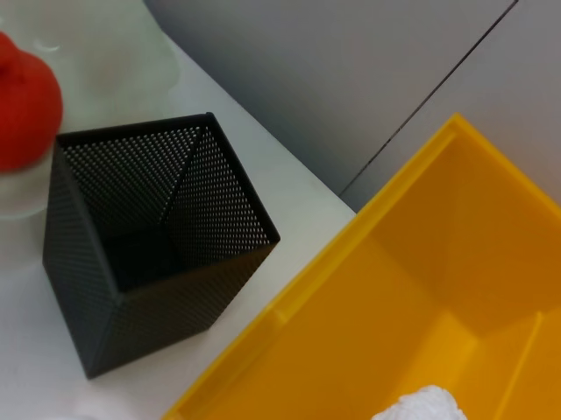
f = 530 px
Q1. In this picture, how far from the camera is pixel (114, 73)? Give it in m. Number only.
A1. 0.360

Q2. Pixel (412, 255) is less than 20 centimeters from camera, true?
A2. No.

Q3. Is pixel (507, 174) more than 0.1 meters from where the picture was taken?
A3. Yes.

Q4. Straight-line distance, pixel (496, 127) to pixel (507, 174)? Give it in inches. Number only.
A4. 1.7

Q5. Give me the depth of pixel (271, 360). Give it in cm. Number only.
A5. 30.8

